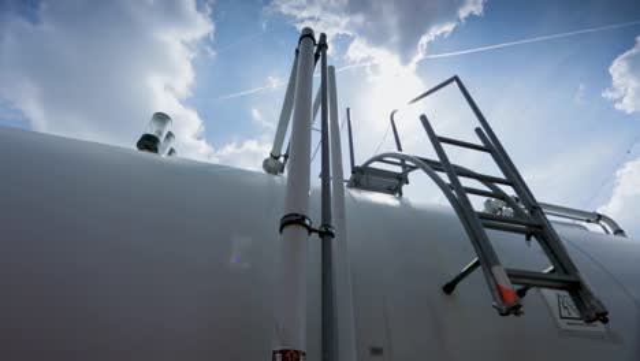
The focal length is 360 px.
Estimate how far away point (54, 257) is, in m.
1.478
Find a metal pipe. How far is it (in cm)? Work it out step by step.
Position in the image: (282, 123)
Edge pixels: (271, 172), (297, 49)
Apparent size = √((297 − 271)² + (172 − 49)²) = 126 px
Real size ≈ 90.2 cm
Depth = focal length × real size / apparent size = 360 × 90.2 / 126 = 257.7 cm
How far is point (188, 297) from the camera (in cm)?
153.1
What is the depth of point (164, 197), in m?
1.801
